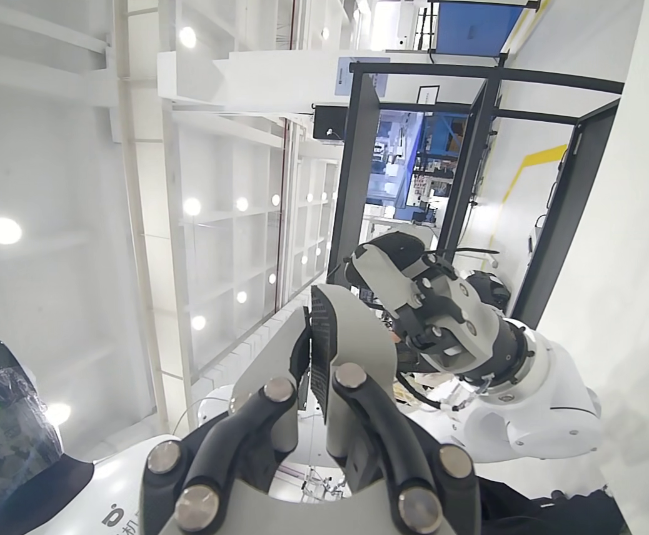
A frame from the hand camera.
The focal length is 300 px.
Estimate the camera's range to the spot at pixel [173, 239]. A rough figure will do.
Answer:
Close to 289 cm.
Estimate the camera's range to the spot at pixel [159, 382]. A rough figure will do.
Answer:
Close to 309 cm.
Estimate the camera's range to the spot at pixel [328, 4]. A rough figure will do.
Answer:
Close to 450 cm.
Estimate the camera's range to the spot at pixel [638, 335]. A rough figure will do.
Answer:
Close to 29 cm.
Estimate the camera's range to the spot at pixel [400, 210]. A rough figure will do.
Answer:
Close to 384 cm.
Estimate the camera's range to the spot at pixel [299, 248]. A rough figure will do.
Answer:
Close to 521 cm.
